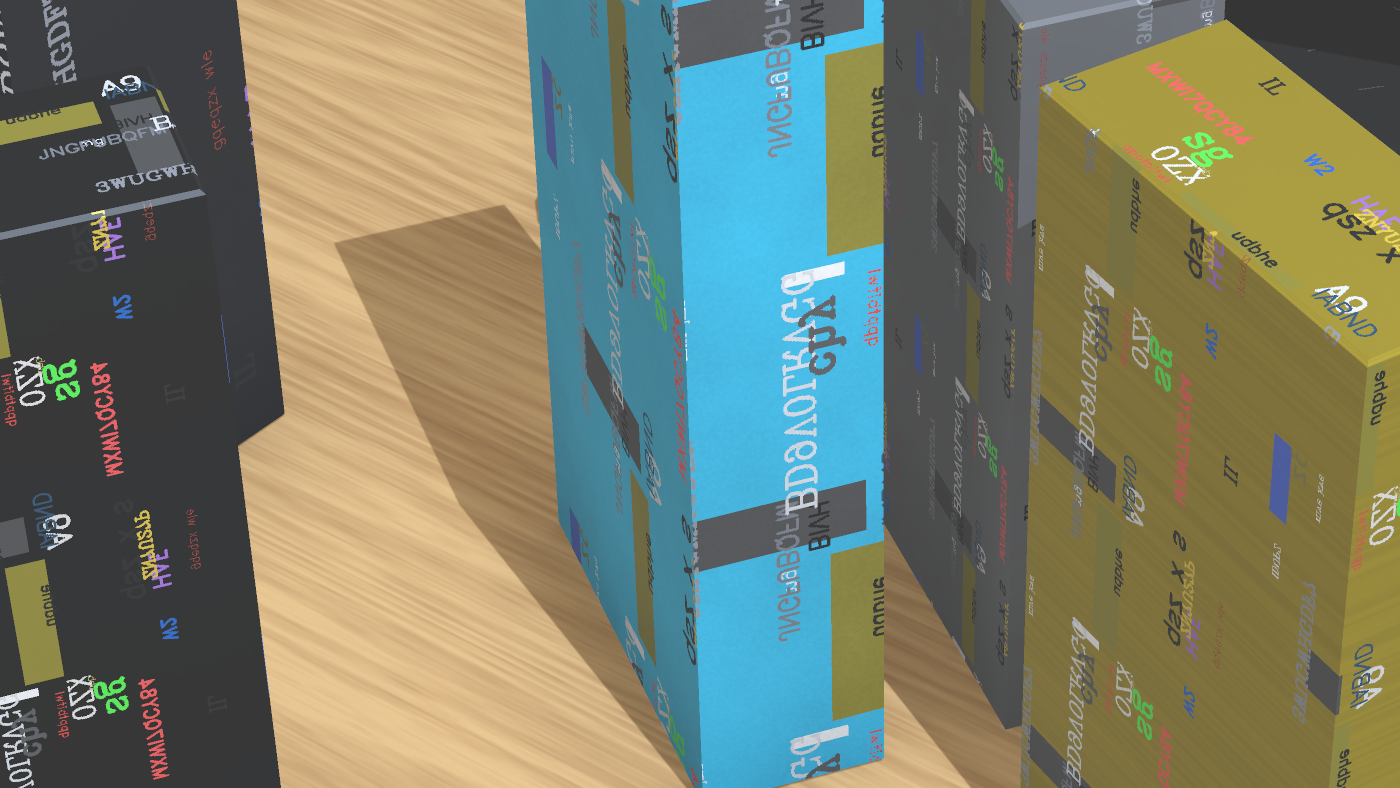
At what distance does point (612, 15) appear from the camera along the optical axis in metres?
0.721

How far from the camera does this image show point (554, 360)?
2.726 ft

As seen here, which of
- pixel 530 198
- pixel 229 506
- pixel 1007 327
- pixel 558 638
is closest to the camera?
pixel 229 506

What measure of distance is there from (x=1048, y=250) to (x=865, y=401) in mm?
67

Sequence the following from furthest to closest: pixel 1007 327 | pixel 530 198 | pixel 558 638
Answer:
pixel 530 198, pixel 558 638, pixel 1007 327

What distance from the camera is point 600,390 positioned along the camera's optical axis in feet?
2.616

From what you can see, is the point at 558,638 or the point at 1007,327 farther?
the point at 558,638

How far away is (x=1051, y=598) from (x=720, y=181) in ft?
0.324

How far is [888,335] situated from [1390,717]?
0.609ft

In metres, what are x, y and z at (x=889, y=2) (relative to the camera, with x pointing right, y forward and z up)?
(0.036, 0.776, 0.074)

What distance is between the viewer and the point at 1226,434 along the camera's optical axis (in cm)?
66.0

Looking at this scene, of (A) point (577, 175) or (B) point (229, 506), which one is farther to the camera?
(A) point (577, 175)

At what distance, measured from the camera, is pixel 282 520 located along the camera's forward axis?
0.867 m

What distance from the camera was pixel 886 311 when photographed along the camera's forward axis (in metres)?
0.823

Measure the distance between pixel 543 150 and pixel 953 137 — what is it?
0.284 feet

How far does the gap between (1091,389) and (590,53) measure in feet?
0.377

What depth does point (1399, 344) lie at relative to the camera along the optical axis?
61.9 centimetres

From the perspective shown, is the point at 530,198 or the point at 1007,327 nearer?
the point at 1007,327

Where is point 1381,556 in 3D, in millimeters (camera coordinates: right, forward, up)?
(106, 643, -25)

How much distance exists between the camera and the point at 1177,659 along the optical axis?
0.701 meters

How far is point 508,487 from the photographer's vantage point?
87.3 cm

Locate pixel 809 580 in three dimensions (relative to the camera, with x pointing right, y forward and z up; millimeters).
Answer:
(20, 769, -35)

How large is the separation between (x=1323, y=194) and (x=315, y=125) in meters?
0.384
